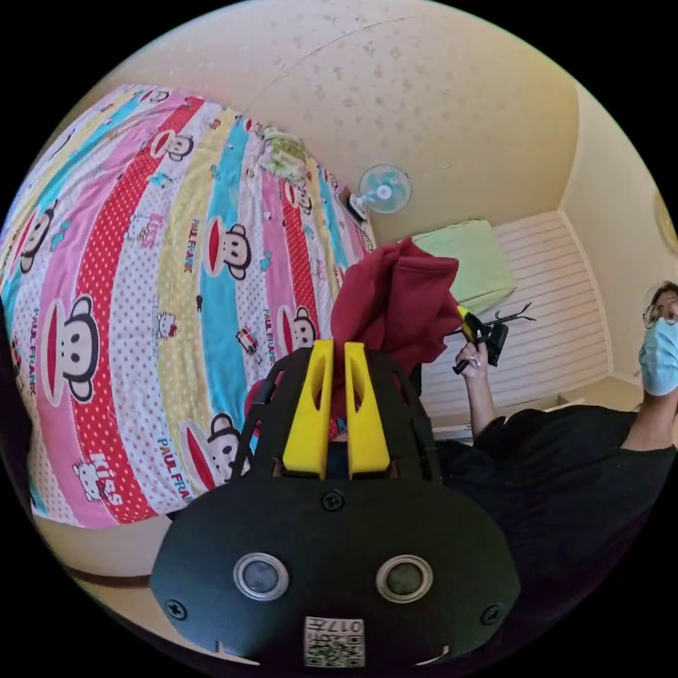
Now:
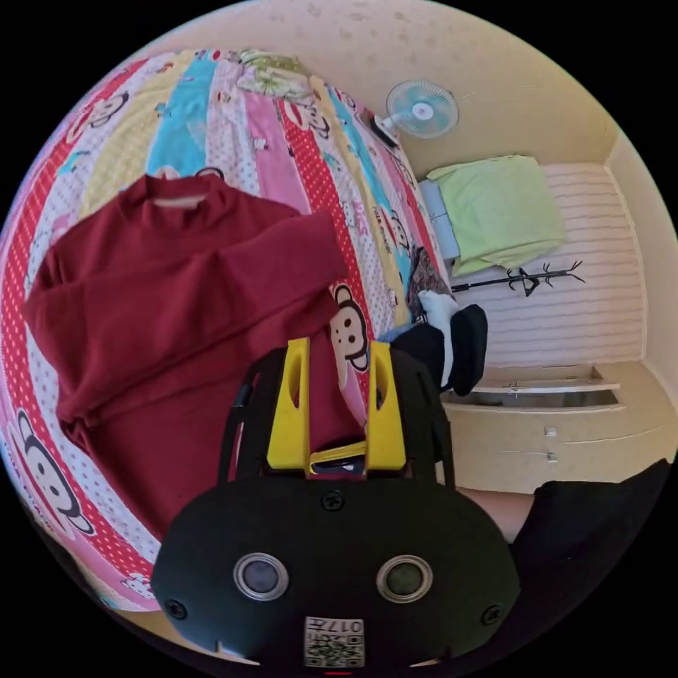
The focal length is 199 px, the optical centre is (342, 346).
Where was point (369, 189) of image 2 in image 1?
[331, 253]
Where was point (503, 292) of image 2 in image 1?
[456, 343]
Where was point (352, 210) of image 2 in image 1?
[316, 264]
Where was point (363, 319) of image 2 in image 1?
[314, 330]
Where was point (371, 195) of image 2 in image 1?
[333, 257]
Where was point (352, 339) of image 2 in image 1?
[304, 339]
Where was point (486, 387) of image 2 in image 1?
[445, 425]
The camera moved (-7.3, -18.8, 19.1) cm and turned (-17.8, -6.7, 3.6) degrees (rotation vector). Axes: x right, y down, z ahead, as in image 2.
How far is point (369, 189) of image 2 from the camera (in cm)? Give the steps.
Match in image 1: (331, 253)
Lens distortion: too large to triangulate
Depth by eye: about 48.5 cm
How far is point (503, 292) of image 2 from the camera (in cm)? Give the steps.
Match in image 1: (456, 343)
Lens distortion: too large to triangulate
Depth by eye: about 146.7 cm
